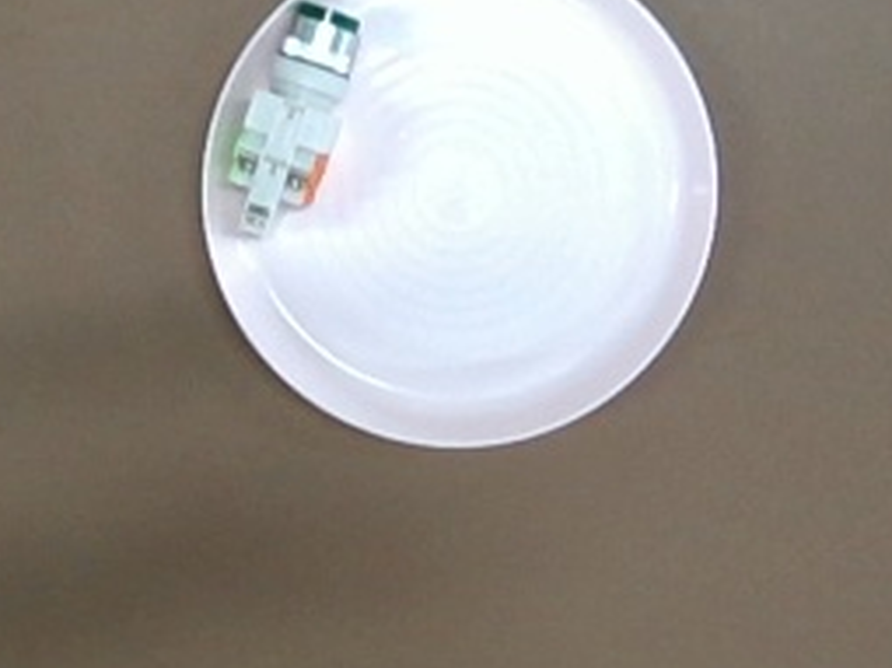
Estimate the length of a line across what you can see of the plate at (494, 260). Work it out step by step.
Physical size ≈ 18.5 cm
Opposite edges: (204, 188), (718, 188)
Apparent size = 718 - 204 = 514 px
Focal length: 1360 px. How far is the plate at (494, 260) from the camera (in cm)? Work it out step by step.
Depth = focal length · physical size / apparent size = 1360 · 18.5 / 514 = 48.9 cm
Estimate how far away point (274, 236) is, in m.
0.504
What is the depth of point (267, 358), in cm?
50.0
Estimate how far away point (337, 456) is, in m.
0.519
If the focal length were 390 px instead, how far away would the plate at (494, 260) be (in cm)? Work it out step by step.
Depth = focal length · physical size / apparent size = 390 · 18.5 / 514 = 14.0 cm
